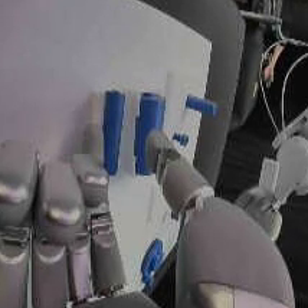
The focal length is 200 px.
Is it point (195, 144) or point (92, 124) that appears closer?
point (92, 124)

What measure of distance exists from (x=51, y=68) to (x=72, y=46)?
0.067 ft

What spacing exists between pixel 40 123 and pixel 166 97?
0.155 m

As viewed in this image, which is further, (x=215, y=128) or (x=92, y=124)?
(x=215, y=128)

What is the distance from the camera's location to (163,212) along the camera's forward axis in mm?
330

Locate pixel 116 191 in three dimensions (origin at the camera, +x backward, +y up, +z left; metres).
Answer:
(-0.198, -0.032, 0.040)

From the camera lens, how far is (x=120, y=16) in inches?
5.80

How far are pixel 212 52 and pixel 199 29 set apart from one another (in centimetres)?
8.2

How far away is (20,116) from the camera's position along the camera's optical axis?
97 mm

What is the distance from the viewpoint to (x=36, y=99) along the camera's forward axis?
0.342 ft

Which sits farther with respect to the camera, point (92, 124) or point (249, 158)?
point (249, 158)

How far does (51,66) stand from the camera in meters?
0.108

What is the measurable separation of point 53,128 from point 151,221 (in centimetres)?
21.3

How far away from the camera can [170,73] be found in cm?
23.5

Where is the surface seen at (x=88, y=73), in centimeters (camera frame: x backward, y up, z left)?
(-13.5, 4.9, 4.7)

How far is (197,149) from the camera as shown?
42.6 centimetres

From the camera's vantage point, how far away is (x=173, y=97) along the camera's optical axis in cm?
25.0
